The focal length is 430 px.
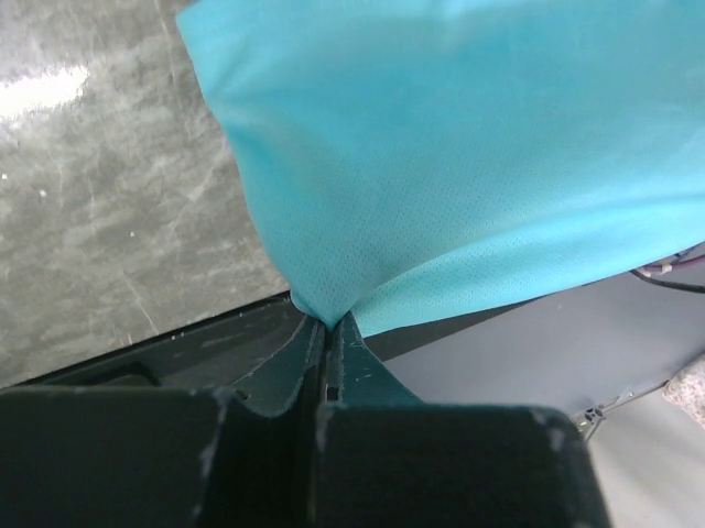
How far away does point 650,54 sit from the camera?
7.97 inches

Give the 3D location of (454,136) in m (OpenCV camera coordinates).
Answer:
(0.042, -0.053, 0.175)

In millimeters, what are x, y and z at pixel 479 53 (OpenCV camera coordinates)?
(56, -93, 187)

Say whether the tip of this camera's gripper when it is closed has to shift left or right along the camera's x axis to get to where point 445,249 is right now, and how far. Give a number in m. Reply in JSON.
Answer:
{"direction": "right", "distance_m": 0.040}

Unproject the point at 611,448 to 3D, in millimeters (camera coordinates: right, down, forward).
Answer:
(582, 405, 950)

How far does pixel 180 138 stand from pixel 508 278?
165mm

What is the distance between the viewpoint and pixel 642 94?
0.203 metres

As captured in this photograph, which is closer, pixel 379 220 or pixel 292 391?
pixel 292 391

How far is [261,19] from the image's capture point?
17.5 cm

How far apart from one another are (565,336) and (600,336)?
76mm

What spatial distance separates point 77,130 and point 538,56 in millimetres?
210

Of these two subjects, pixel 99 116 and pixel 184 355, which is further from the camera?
pixel 184 355

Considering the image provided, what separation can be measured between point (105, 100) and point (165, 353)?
0.175m

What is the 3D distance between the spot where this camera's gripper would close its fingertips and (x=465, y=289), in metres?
0.051

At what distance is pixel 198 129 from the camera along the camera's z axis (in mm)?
211

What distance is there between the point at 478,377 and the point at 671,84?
14.23 inches

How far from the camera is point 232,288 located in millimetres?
285

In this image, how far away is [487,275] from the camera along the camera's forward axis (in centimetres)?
16.2

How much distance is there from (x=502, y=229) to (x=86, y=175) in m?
0.192

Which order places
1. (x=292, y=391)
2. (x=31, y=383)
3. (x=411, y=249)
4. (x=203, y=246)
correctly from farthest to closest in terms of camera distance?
(x=31, y=383) > (x=203, y=246) > (x=411, y=249) > (x=292, y=391)

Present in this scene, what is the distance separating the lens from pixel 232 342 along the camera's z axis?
12.33 inches

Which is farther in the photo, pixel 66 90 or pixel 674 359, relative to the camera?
pixel 674 359

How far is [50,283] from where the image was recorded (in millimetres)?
237

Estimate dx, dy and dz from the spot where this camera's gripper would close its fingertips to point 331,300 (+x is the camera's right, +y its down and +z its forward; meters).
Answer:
(-0.001, -0.007, -0.010)

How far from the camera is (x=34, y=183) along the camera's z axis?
20.0 cm

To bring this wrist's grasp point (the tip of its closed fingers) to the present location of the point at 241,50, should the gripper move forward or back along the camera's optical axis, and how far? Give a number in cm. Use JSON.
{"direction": "forward", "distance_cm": 2.9}

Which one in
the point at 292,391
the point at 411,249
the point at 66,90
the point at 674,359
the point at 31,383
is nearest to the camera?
the point at 292,391
